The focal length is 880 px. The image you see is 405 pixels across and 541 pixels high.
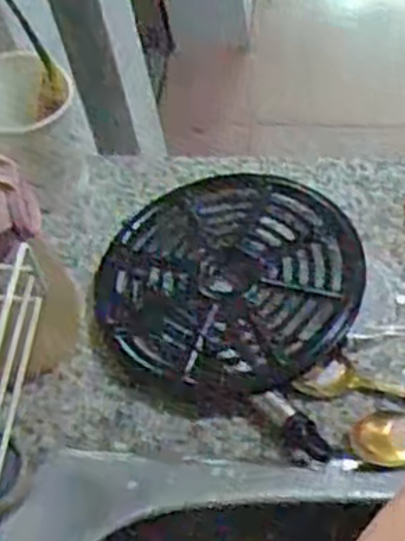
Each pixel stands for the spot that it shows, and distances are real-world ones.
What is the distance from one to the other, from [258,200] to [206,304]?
84 millimetres

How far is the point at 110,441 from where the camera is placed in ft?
1.689

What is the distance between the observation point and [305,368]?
51.6 centimetres

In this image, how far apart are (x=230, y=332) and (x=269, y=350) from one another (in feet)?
0.086

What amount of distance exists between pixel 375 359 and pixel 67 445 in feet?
0.621

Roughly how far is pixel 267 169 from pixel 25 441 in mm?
244

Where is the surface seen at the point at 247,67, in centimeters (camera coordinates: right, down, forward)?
(9.3, -41.2, 185.3)

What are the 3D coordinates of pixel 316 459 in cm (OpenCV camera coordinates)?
(6.4, 10.6, 48.4)

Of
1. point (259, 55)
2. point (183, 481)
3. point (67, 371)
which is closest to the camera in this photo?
point (183, 481)

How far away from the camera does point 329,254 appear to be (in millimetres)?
544

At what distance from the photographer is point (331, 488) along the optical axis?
0.475 meters

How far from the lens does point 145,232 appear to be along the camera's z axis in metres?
0.578

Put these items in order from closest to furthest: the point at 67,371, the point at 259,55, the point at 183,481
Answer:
the point at 183,481 < the point at 67,371 < the point at 259,55

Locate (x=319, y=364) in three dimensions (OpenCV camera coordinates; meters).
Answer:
(0.069, 0.056, 0.517)

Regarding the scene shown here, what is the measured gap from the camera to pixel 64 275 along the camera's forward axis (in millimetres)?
561

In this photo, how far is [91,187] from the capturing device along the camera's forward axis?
0.616m

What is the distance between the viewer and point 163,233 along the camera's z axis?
22.64 inches

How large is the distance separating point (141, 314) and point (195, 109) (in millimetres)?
1368

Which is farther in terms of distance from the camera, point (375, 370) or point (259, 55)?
point (259, 55)

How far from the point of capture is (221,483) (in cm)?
48.6

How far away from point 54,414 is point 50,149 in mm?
174

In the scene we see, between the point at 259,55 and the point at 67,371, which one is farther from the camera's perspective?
the point at 259,55

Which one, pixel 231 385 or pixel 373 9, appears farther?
pixel 373 9
